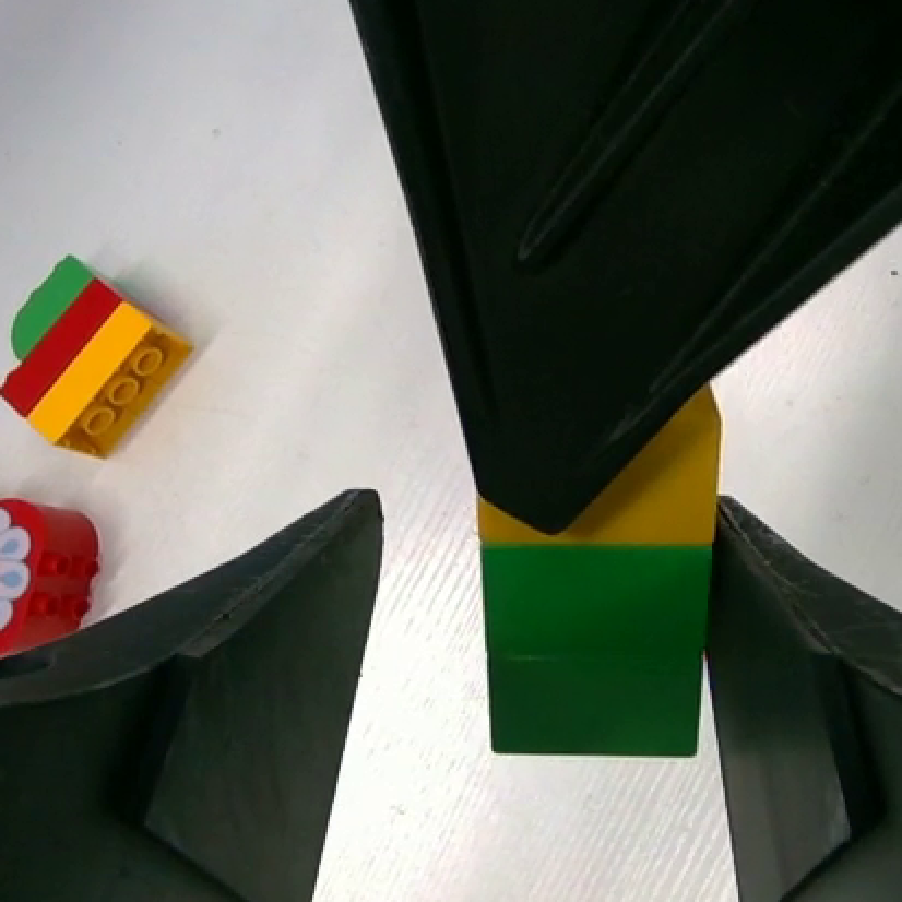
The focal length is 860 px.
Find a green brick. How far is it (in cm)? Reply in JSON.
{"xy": [555, 706], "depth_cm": 12.6}
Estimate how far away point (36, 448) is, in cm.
38.1
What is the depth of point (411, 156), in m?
0.08
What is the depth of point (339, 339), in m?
0.37
